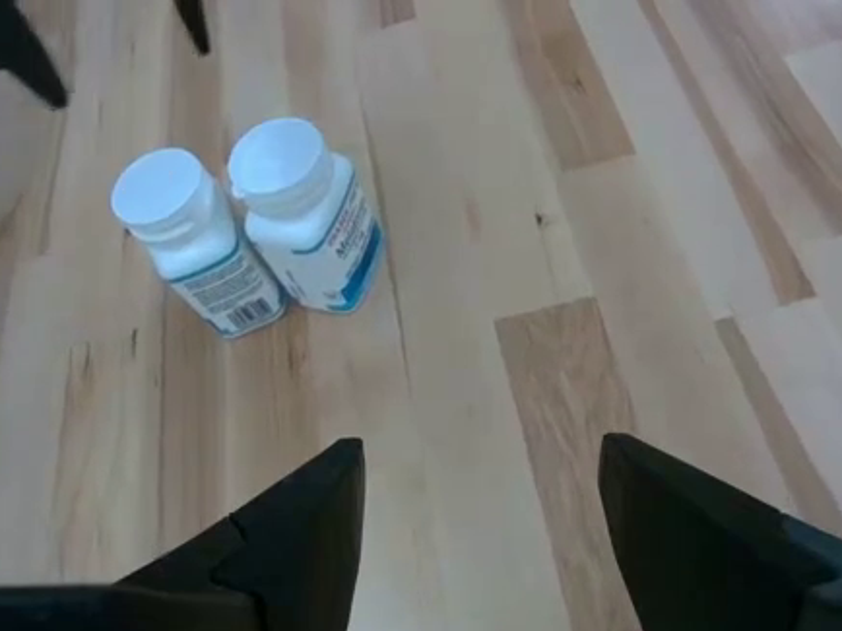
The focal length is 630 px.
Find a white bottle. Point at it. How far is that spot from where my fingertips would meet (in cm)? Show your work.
Where the fingertips would meet: pixel (481, 466), depth: about 11.0 cm
White bottle: pixel (169, 202), depth: about 24.3 cm
Forward = object depth - fingertip depth = 24.3 - 11.0 = 13.3 cm
Right of the fingertips: about -10.9 cm
Down from the fingertips: about -7.9 cm
Distance = sqrt(forward^2 + right^2 + down^2) = sqrt(13.3^2 + (-10.9)^2 + (-7.9)^2) = 18.9 cm
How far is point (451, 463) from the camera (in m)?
0.260
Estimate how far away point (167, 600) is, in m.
0.043
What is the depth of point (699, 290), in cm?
27.3
